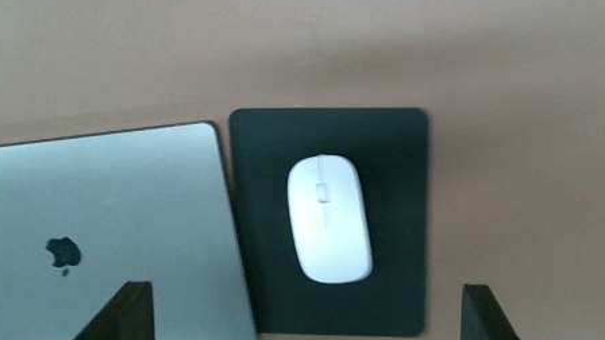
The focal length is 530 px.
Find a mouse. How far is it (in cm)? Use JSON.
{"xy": [330, 217], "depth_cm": 41.4}
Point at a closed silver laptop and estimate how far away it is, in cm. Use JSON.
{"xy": [69, 248], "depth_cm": 44.6}
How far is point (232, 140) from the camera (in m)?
0.429
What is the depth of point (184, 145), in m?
0.422
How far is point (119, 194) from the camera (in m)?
0.433
